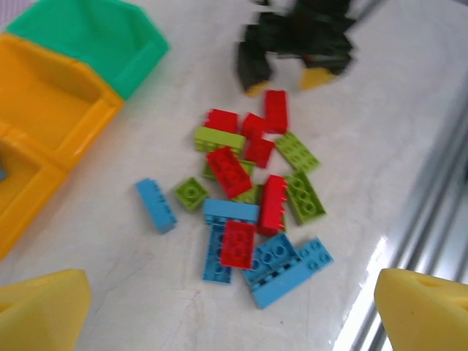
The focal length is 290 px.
Turn the image upside down: which of the blue brick at [218, 211] or the lime brick at [289, 146] would now appear lower?
(a) the blue brick
(b) the lime brick
=> (b)
Does moving the blue brick at [218, 211] leftward, as the camera sees it, eat into the gap between it and the lime brick at [289, 146]?
(a) yes
(b) no
=> (b)
If a divider were set up midway between the lime brick at [289, 146] and the blue brick at [218, 211], which compartment would the lime brick at [289, 146] end up in, from the camera's view: left or right?
(a) left
(b) right
=> (b)
If you slide a card upward over the picture from the bottom, which of the lime brick at [289, 146] or the blue lego at [161, 215] disappears later?
(a) the blue lego
(b) the lime brick
=> (b)
From the viewpoint of someone looking out from the camera, is the blue lego at [161, 215] on their right or left?
(a) left
(b) right
=> (a)
